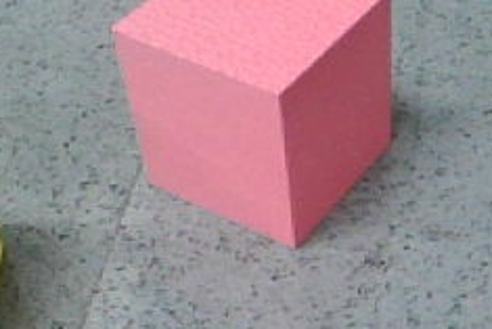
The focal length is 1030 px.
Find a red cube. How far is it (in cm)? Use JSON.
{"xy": [256, 59], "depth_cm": 29.1}
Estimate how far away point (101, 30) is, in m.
0.407
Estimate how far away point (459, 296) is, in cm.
31.1
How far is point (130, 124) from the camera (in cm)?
36.8
